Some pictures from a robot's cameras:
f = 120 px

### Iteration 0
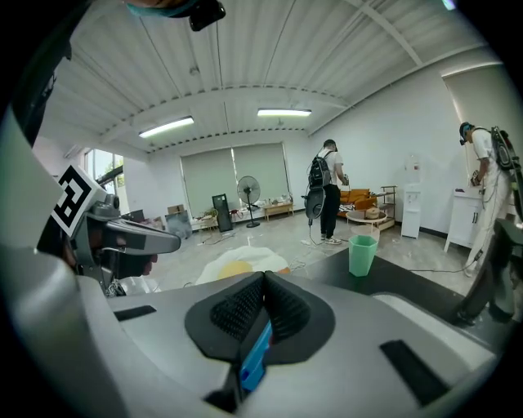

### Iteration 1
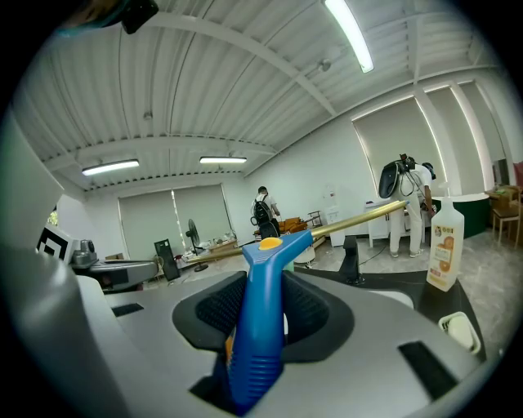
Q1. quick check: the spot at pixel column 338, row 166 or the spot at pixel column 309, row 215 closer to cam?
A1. The spot at pixel column 338, row 166.

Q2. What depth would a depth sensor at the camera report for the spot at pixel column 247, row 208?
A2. Roughly 17.3 feet.

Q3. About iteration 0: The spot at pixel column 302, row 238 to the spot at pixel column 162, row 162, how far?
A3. Roughly 16.6 feet.

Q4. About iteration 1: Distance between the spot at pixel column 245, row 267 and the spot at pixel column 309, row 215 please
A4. Roughly 7.3 feet.

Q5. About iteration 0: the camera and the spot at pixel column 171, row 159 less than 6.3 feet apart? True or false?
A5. False.

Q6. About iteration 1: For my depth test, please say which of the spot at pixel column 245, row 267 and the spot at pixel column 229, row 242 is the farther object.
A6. The spot at pixel column 229, row 242.

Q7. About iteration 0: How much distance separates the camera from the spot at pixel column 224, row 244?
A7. Roughly 8.9 feet.

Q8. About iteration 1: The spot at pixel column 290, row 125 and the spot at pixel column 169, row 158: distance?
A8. Roughly 10.4 feet.

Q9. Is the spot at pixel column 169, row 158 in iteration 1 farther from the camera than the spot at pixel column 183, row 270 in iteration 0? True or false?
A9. True.

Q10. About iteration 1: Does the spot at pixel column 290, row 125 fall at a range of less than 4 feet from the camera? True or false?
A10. False.

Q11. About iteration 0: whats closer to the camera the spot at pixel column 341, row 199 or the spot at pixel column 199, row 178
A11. The spot at pixel column 341, row 199.

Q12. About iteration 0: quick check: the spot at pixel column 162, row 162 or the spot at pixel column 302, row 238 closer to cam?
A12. The spot at pixel column 302, row 238.

